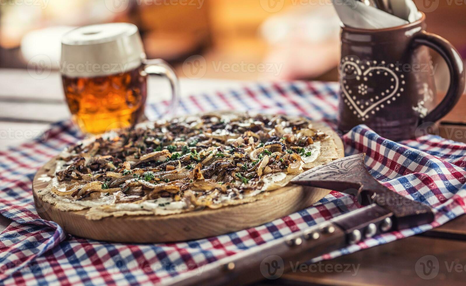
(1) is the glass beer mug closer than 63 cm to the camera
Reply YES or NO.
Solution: NO
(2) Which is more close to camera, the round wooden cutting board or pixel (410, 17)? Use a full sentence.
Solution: Out of the round wooden cutting board and pixel (410, 17), closest to the camera is the round wooden cutting board.
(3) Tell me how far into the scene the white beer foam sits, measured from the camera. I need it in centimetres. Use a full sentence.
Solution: The white beer foam appears at a camera distance of 91.3 cm.
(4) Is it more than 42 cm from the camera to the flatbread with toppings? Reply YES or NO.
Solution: YES
